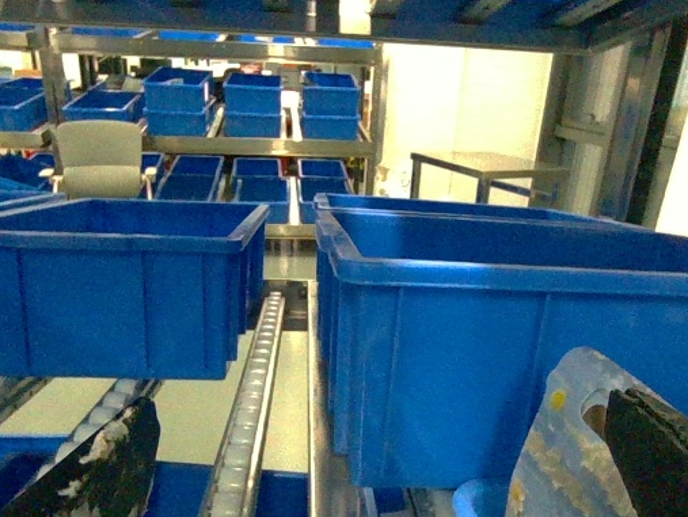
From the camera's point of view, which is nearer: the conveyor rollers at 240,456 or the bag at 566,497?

That's the bag.

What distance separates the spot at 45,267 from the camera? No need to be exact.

58 centimeters from the camera.

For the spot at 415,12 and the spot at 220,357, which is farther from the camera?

I'd go with the spot at 415,12.

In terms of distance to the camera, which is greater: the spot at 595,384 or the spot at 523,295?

I'd go with the spot at 523,295.

